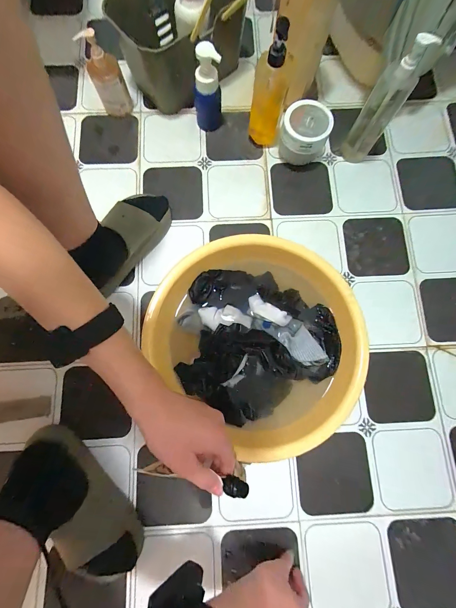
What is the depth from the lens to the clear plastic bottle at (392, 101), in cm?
52.5
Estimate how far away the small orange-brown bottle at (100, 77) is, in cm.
57.6
